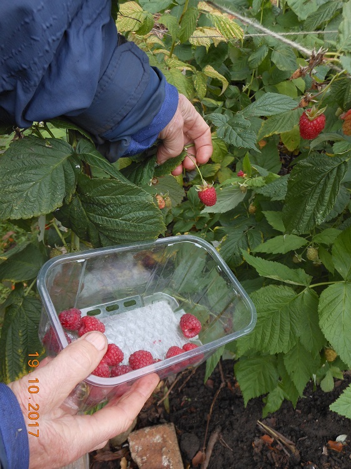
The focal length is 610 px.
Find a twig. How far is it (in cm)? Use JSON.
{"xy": [213, 403], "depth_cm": 87.6}
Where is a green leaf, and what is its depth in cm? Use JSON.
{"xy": [111, 212], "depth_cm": 55.4}
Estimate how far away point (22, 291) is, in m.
0.65
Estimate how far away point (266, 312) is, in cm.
66.6
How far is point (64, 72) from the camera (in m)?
0.51
